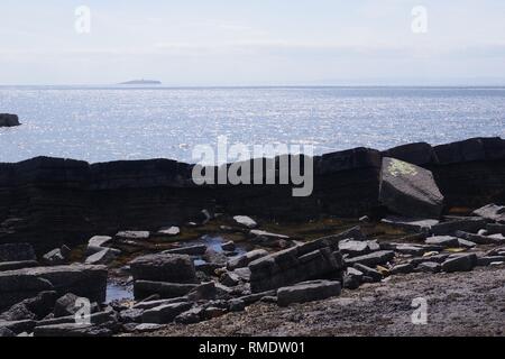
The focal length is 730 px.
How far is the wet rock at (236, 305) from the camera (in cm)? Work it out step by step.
Edge pixels: (228, 305), (245, 305)
True size ≈ 31.1 cm
Size in the image = 245 − 228 = 17 px
Distance from the camera = focal length × true size ÷ size in the image = 730 × 31.1 ÷ 17 = 1335.5 cm
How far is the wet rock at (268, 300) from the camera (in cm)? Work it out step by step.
Edge pixels: (260, 299), (277, 299)
True size ≈ 30.1 cm
Size in the image = 277 − 260 = 17 px
Distance from the camera = focal length × true size ÷ size in the image = 730 × 30.1 ÷ 17 = 1292.5 cm
